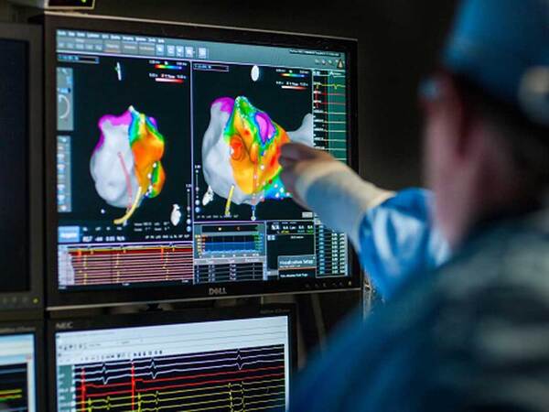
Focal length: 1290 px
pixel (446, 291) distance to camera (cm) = 117
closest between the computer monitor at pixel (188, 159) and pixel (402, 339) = pixel (402, 339)
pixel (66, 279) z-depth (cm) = 180
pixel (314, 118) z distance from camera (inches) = 78
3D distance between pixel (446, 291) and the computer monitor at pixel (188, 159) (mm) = 779
